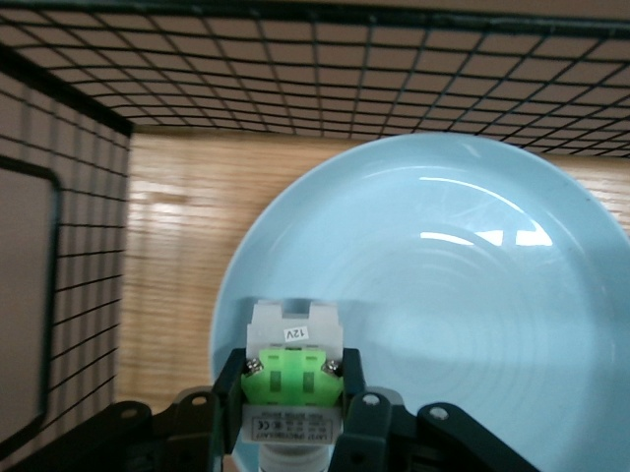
camera to the plate at [443, 296] distance pls

~7 in.

How far does the red button at [292, 369] lie from the point of view of this shot?

~5 in.

What depth does the camera see point [358, 256] at?

~7 in.

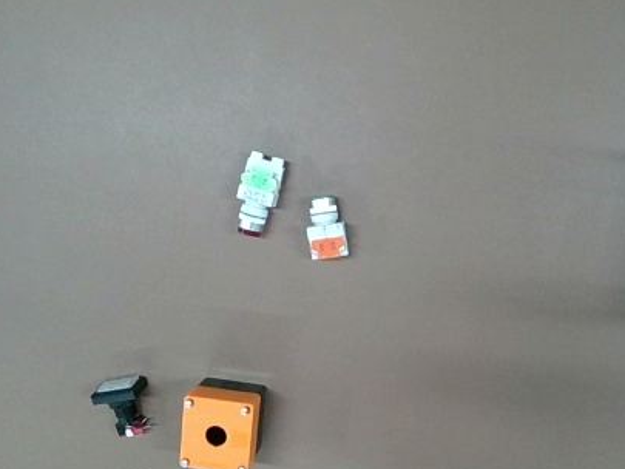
camera to the red button at [260, 190] distance pls

~24 in.

How far does point [499, 90] lie from the point of view of this shot?

~24 in.

What depth does the camera see point [331, 20] at?

~24 in.

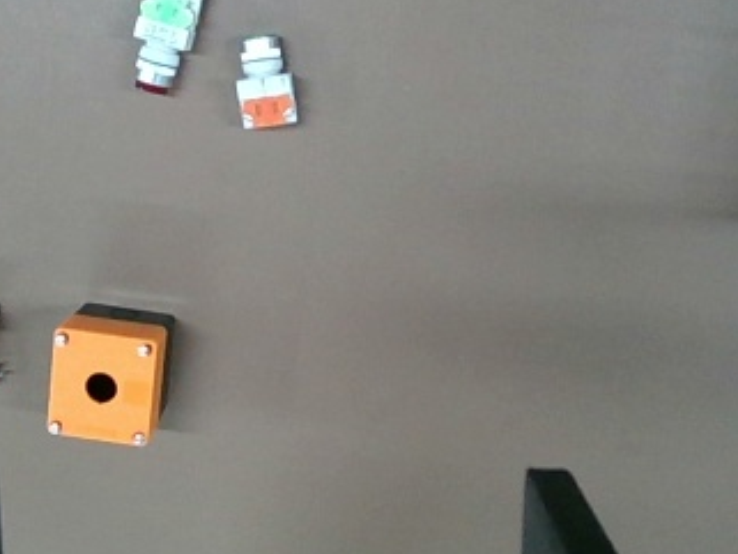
camera to the orange box at [109, 378] distance pls

~24 in.

How far does point [155, 237] lie from the point of view of this shot?

~25 in.

What depth does the camera see point [477, 132] at?

~25 in.

